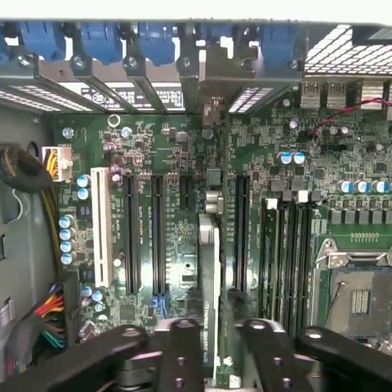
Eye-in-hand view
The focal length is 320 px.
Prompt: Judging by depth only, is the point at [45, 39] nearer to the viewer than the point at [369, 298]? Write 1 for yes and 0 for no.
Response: 1

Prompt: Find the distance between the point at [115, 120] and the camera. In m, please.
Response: Approximately 0.232 m

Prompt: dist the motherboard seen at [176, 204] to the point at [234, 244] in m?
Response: Approximately 0.052 m

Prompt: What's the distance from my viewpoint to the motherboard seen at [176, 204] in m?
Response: Approximately 0.239 m

